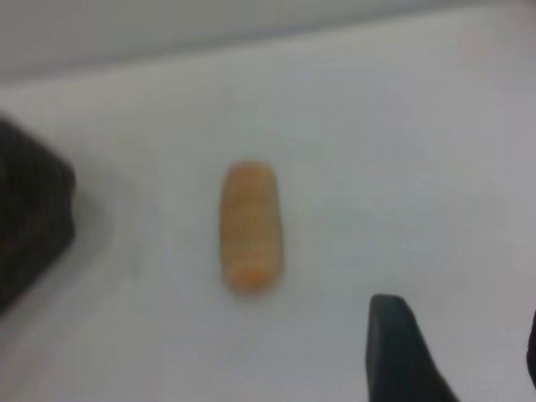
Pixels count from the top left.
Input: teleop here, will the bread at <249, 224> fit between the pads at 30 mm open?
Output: no
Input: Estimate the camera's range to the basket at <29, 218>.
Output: 512 mm
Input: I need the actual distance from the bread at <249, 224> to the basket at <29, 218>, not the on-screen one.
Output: 220 mm
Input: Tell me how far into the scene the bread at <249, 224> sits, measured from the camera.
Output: 501 mm
